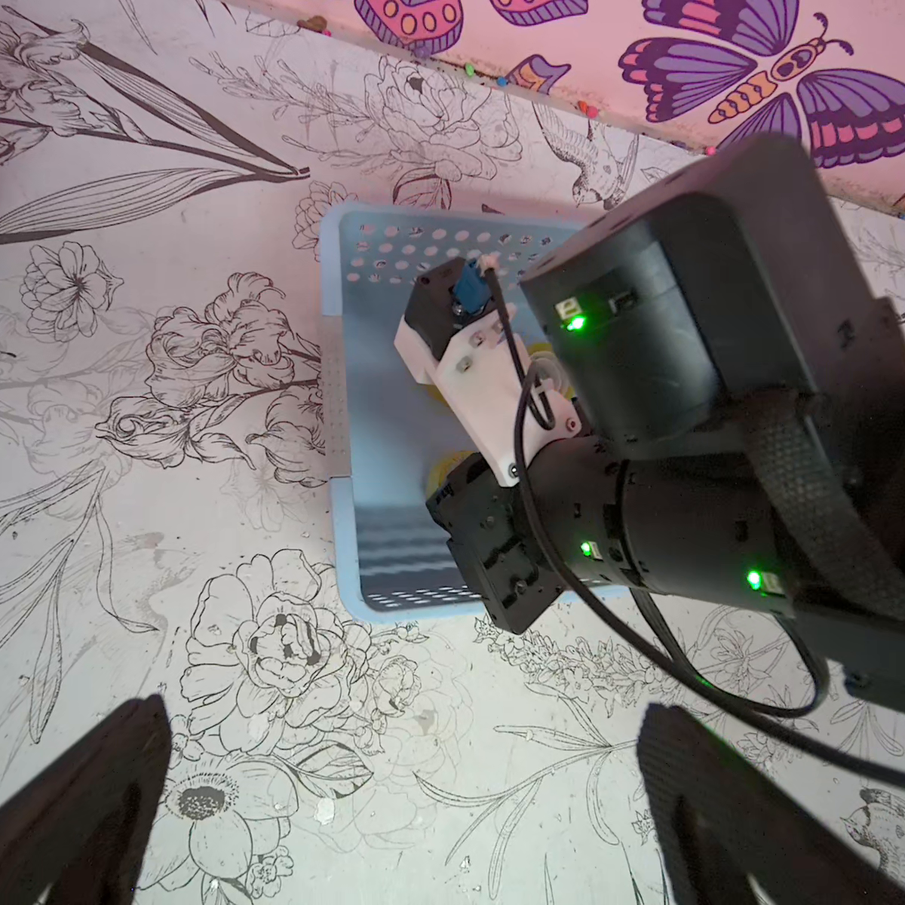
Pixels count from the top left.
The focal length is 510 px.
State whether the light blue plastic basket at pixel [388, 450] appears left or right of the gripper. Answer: Left, I think.
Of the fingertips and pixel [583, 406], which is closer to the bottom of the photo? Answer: The fingertips are closer to the bottom edge than pixel [583, 406].
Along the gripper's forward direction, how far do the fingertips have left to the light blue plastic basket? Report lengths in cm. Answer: Around 23.8 cm forward.
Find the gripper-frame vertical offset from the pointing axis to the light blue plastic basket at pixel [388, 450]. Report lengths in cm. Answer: Go 6.9 cm down.
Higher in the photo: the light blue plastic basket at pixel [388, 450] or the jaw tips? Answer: The light blue plastic basket at pixel [388, 450] is higher in the photo.
